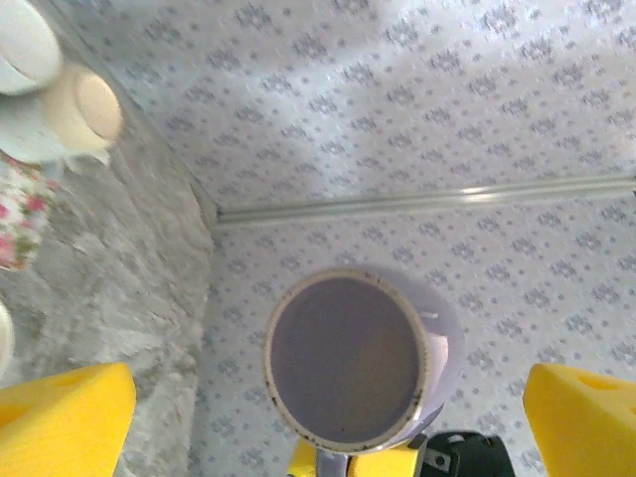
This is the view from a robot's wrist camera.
How far do I shift left or right to line up with the white mug at (30,47)? Reply in plain English.

Looks like 23.9 cm to the left.

Along the approach direction, how far must the gripper still advance to reach the white mug at (30,47)? Reply in plain English.

Looks like 27.3 cm.

Looking through the gripper camera, what's the vertical distance between the gripper's aim line and the white mug at (30,47)? Reply in plain English.

I'd say 7.7 cm up.

